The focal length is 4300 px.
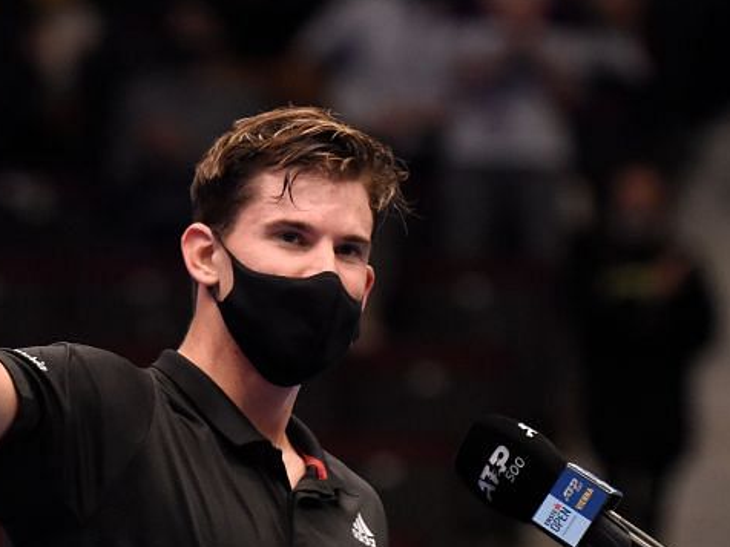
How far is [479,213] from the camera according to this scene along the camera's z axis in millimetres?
19087

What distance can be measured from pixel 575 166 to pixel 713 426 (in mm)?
1549

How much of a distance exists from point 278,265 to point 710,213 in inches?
676

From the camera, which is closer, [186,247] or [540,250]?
[186,247]

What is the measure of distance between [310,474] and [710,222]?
55.0 feet

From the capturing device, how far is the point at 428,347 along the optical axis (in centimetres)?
1754

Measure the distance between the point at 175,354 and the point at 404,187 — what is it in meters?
13.1

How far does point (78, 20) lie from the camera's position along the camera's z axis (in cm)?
2250

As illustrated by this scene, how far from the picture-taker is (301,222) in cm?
597

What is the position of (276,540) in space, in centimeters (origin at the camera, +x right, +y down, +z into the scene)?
(-12, 36, 579)

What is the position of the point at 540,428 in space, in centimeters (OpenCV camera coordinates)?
(71, 62, 1734)

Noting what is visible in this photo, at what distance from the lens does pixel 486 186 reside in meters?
19.0

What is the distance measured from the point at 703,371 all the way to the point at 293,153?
47.5 feet

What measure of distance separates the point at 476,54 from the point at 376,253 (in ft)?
5.15

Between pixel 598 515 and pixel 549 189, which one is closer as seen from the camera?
pixel 598 515

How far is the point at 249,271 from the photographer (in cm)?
592

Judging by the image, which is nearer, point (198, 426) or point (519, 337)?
point (198, 426)

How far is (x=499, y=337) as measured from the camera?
1811cm

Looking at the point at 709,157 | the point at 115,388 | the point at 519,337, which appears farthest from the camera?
the point at 709,157

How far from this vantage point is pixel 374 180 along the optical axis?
6184 mm

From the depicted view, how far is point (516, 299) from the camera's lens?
18091mm

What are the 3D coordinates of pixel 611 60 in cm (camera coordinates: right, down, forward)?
(117, -101, 2045)

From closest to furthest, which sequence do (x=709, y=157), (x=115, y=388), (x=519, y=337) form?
(x=115, y=388)
(x=519, y=337)
(x=709, y=157)
